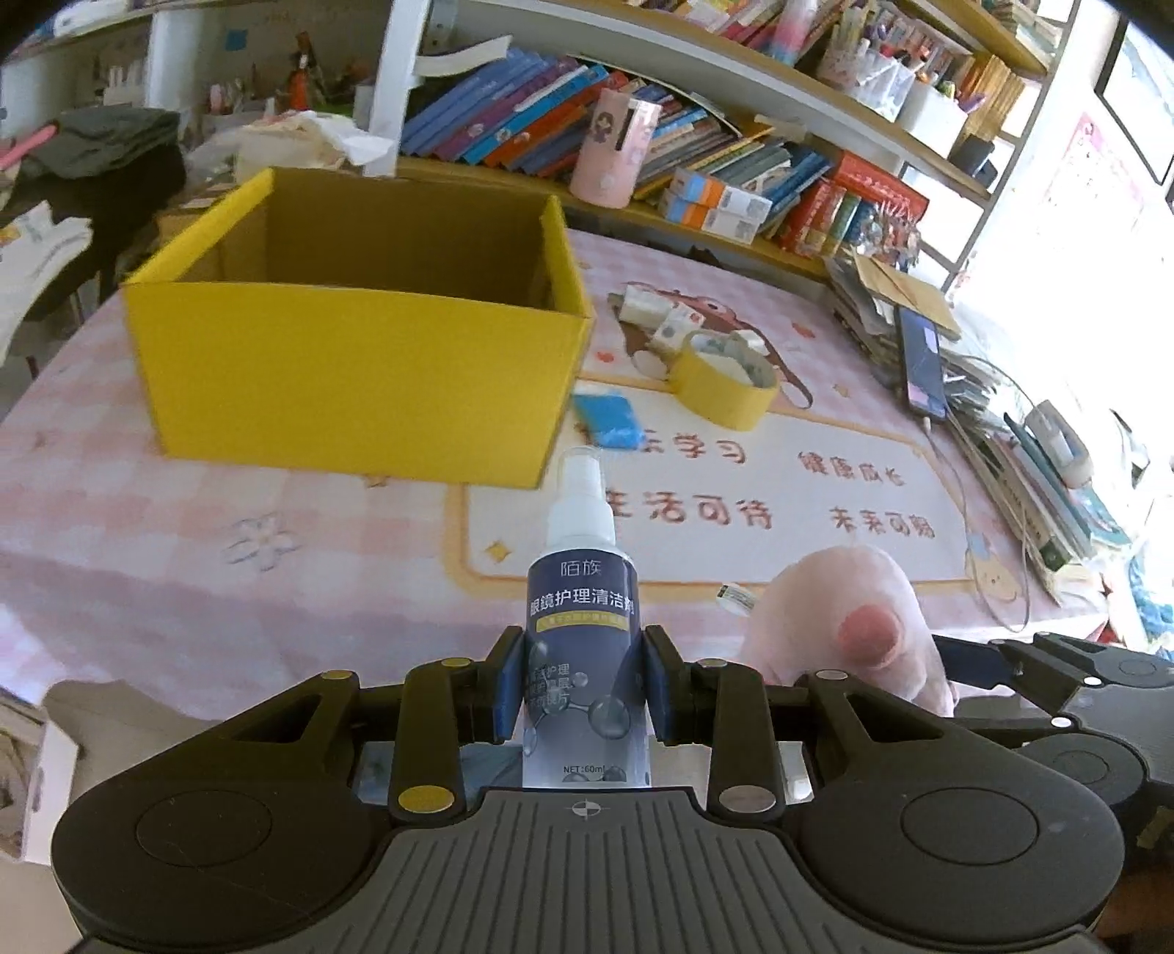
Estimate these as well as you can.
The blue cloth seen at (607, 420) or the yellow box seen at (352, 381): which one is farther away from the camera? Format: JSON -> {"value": "blue cloth"}
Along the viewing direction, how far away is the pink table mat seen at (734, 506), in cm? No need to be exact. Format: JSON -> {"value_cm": 38}
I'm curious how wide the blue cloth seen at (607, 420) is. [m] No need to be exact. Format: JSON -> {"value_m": 0.04}
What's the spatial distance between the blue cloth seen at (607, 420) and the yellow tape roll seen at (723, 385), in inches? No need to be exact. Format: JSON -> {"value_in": 4}
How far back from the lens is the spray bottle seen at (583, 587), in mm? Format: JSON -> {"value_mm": 142}
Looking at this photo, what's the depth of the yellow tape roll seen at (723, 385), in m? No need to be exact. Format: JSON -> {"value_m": 0.42}
